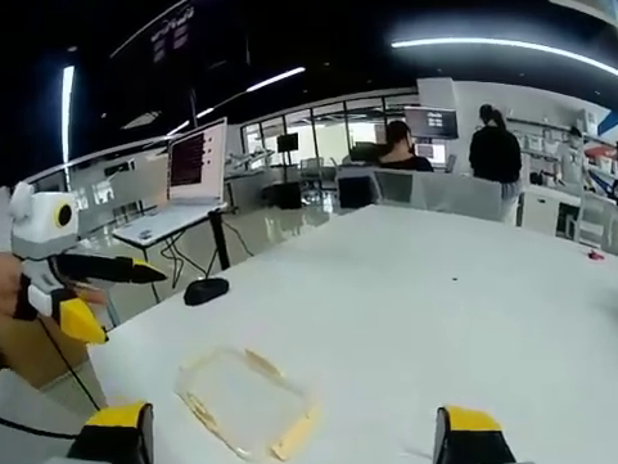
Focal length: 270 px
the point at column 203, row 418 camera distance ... 22.6 centimeters
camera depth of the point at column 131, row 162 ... 487.2 centimeters
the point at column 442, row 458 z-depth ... 6.0 centimeters
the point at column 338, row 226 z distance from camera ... 92.5 centimeters
